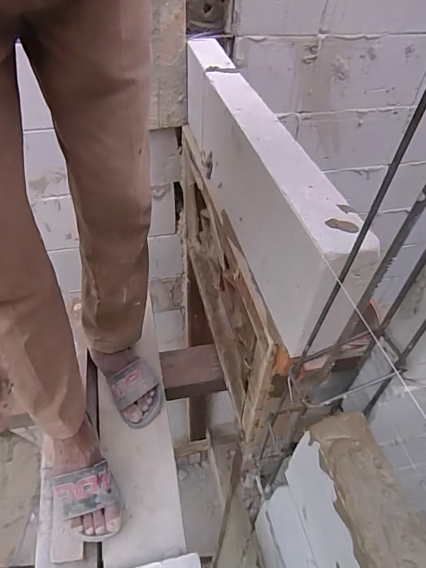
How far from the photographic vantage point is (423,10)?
1027mm

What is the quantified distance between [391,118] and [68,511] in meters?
1.372

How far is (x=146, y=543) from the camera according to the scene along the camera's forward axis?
748 millimetres

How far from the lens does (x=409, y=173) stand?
1.360m

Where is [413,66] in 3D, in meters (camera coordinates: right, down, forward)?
(0.581, -0.630, 1.127)

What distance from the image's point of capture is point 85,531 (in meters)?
0.718

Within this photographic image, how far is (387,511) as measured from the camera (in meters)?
0.431

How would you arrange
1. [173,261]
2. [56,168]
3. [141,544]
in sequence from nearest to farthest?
[141,544]
[56,168]
[173,261]

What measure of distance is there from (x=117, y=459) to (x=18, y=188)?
2.026 feet

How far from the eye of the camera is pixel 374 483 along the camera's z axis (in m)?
0.450

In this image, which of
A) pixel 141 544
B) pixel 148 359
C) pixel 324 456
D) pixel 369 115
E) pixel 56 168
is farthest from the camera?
pixel 369 115

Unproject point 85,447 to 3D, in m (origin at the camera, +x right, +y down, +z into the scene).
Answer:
(-0.249, 0.318, 0.758)

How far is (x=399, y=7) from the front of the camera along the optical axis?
3.359 ft

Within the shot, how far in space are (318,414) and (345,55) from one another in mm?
953

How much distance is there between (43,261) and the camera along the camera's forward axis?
61.5 centimetres

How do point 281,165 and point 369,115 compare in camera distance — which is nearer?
point 281,165

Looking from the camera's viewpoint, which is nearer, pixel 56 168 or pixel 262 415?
pixel 262 415

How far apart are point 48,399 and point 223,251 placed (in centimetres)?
42.7

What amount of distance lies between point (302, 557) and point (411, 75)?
125.3cm

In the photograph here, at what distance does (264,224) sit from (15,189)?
1.153 feet

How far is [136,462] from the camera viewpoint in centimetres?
85.3

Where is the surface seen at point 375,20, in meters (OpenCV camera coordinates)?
(0.434, -0.703, 1.037)

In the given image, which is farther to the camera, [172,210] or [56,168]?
[172,210]
